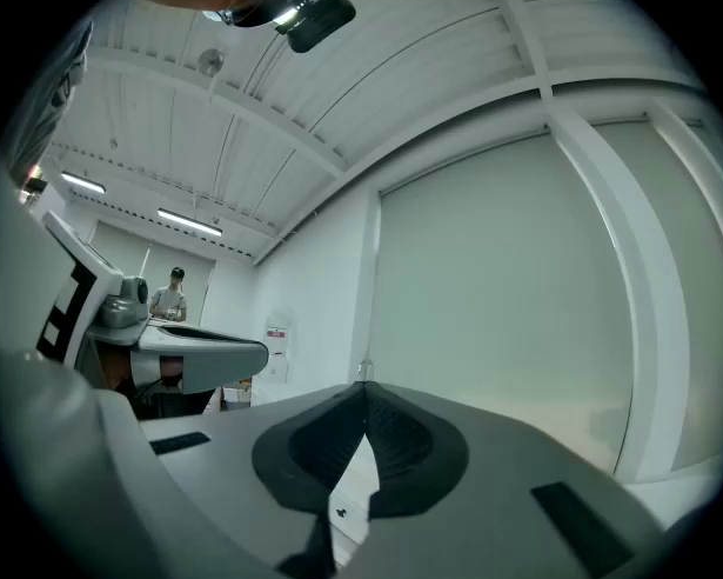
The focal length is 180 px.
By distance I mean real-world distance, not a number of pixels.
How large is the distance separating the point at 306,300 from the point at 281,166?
1.642 metres

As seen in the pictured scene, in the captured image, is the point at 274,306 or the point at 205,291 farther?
the point at 205,291

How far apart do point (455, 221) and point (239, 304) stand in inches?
186.49

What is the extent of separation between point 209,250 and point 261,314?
252.9cm

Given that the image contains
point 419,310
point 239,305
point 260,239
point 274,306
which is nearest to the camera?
point 419,310

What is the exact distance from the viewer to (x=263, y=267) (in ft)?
12.925

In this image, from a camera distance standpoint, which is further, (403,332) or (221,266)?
(221,266)

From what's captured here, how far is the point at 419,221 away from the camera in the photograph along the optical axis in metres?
1.304

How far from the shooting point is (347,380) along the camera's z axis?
3.664 ft

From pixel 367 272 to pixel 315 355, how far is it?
2.740 feet

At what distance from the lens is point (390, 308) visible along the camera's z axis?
1.243 metres

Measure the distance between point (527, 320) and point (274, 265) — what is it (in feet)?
11.789

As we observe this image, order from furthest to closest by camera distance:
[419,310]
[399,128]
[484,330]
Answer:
[399,128] → [419,310] → [484,330]

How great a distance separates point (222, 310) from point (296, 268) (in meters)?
2.928

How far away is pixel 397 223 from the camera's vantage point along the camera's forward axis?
4.775 ft

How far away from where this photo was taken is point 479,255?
2.998 ft

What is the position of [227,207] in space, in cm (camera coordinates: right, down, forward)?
(-227.8, -139.8, 246.9)

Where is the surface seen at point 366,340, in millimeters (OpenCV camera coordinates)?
(34, 379, 1283)

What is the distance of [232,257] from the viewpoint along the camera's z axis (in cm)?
399.5

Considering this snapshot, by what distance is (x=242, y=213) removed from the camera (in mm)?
2643

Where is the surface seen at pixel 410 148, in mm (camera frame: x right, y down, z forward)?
(447, -1294, 1358)

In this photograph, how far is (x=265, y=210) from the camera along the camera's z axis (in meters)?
2.582

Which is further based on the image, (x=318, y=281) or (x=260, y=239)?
(x=260, y=239)
